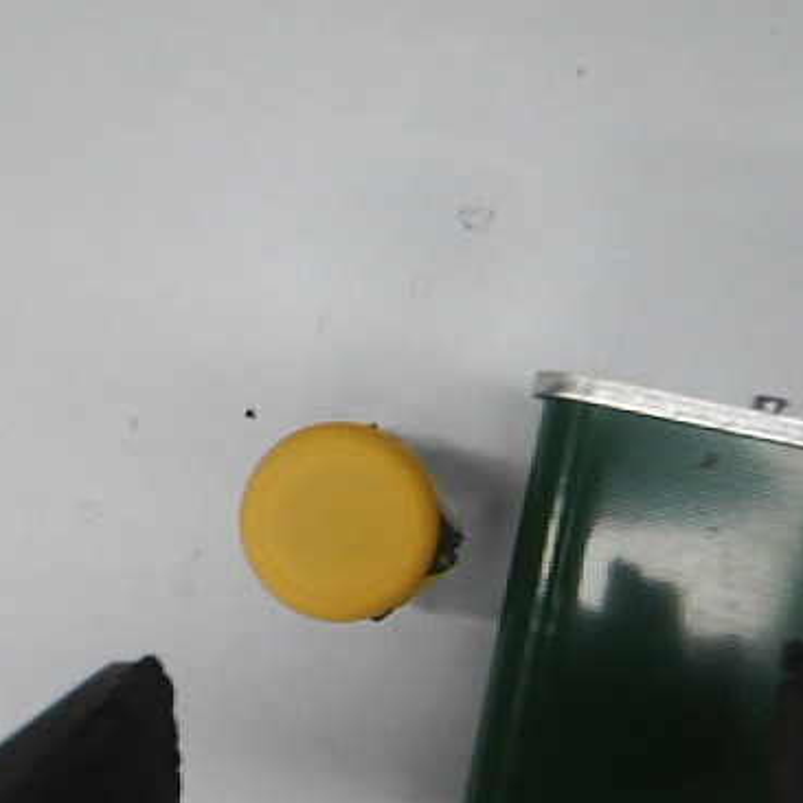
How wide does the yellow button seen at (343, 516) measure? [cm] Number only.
3.8
